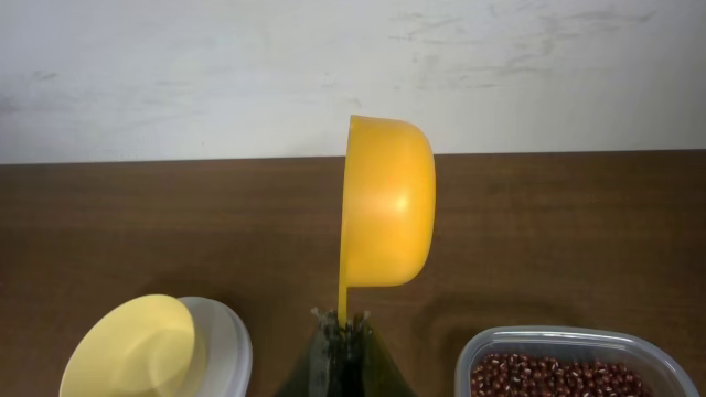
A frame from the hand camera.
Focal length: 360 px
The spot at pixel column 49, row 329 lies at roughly 439 mm from the camera.
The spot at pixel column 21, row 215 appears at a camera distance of 590 mm.
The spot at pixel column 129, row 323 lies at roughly 351 mm from the camera.
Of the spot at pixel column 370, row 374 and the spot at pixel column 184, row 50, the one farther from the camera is the spot at pixel column 184, row 50.
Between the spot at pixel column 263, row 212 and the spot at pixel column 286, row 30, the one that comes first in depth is the spot at pixel column 286, row 30.
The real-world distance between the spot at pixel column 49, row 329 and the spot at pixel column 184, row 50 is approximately 389 mm.
